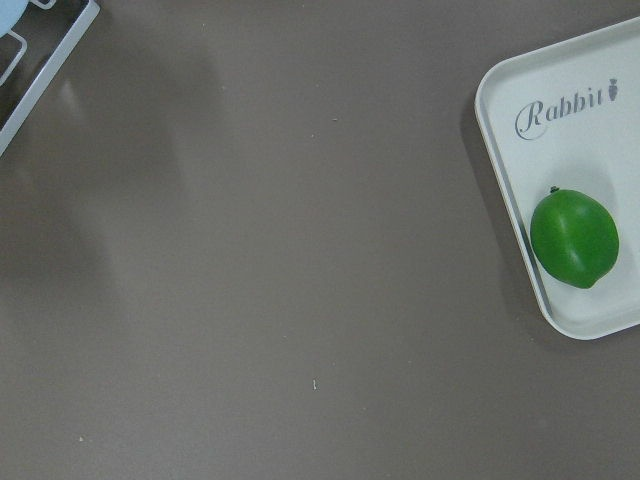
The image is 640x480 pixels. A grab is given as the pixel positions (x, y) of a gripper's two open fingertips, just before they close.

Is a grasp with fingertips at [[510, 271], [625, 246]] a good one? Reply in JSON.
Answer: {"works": true}

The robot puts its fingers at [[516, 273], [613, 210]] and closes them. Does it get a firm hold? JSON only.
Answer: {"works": true}

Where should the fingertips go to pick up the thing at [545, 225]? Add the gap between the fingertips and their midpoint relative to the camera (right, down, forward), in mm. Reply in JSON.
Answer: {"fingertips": [[553, 295], [577, 183]], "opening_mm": 86, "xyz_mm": [182, -3, 346]}

